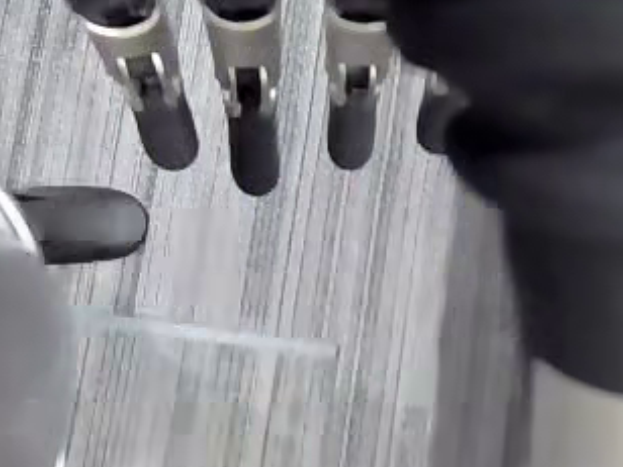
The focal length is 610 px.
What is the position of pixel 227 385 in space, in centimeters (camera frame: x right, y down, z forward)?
(-8.3, 15.0, 59.9)

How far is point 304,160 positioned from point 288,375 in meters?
0.225

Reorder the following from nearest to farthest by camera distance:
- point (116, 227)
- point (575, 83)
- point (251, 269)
point (575, 83) < point (116, 227) < point (251, 269)

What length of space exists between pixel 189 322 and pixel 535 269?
1.802ft

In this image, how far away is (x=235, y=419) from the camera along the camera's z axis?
1.969 feet

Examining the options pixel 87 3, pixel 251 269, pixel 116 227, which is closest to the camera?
pixel 87 3

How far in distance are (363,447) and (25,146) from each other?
44.8 cm

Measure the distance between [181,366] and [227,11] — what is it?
503mm

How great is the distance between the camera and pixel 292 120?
64.6 cm

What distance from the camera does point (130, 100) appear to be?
5.94 inches

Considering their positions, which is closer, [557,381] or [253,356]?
[557,381]

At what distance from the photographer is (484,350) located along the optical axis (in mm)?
720

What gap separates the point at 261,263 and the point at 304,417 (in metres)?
0.166

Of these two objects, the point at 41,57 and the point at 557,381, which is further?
the point at 41,57

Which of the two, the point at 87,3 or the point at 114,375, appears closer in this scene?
the point at 87,3

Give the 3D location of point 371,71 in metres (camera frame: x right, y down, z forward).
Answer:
(0.014, -0.037, 0.143)

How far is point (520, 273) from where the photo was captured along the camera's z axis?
0.068 metres

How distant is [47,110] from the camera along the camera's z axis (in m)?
0.557

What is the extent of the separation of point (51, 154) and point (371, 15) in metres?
0.495

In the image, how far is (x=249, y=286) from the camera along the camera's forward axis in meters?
0.616

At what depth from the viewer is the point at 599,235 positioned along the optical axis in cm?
5.8

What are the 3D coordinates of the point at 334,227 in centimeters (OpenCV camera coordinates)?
(2.5, -0.6, 65.5)

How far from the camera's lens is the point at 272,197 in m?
0.632
